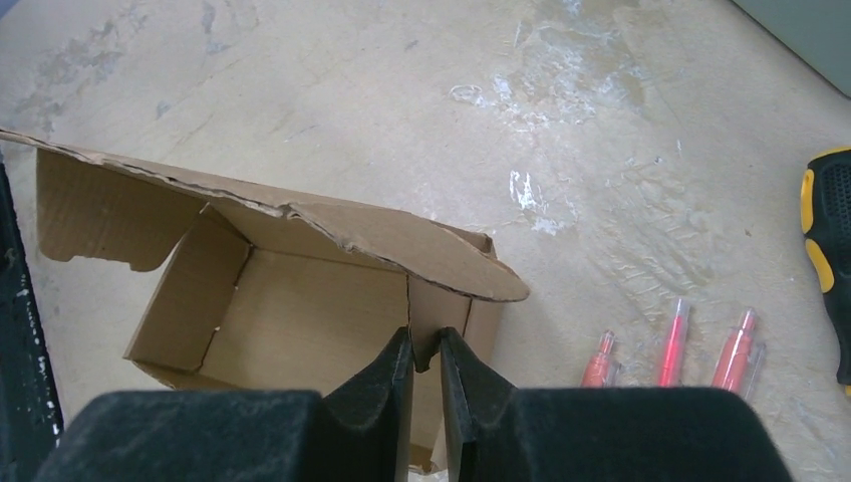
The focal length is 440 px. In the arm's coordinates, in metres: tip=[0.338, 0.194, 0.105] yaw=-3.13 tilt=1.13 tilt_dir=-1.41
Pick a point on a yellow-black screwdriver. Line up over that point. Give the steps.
Yellow-black screwdriver: pixel (825, 188)
Going straight down, the gripper lands at: (427, 324)
Offset right in the picture ≈ 0.153 m
Offset up in the picture ≈ 0.057 m
Picture right, in the arm's axes = (cos(yaw), sin(yaw)) = (cos(-3.13), sin(-3.13)) = (-1.000, -0.012)
Picture up, in the arm's axes = (-sin(yaw), cos(yaw)) = (0.012, -1.000)
Move = offset right × picture right + offset up × picture up = 0.153 × (-1.000, -0.012) + 0.057 × (0.012, -1.000) = (-0.152, -0.059) m
New position = tip + move = (0.338, 0.194) + (-0.152, -0.059) = (0.186, 0.135) m
Distance to move = √((-0.152)² + (-0.059)²) = 0.163 m
Lined up to begin with (within 0.02 m)? 0.163 ≥ 0.02, so no
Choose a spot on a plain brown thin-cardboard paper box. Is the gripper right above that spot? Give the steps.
Plain brown thin-cardboard paper box: pixel (302, 271)
Going straight down, the gripper lands at: (427, 324)
Offset right in the picture ≈ -0.114 m
Offset up in the picture ≈ 0.048 m
Picture right, in the arm's axes = (cos(yaw), sin(yaw)) = (cos(-3.13), sin(-3.13)) = (-1.000, -0.012)
Picture up, in the arm's axes = (-sin(yaw), cos(yaw)) = (0.012, -1.000)
Move = offset right × picture right + offset up × picture up = -0.114 × (-1.000, -0.012) + 0.048 × (0.012, -1.000) = (0.115, -0.047) m
New position = tip + move = (0.338, 0.194) + (0.115, -0.047) = (0.453, 0.147) m
Distance to move = √(0.115² + (-0.047)²) = 0.124 m
Lined up (within 0.02 m)? 0.124 ≥ 0.02, so no
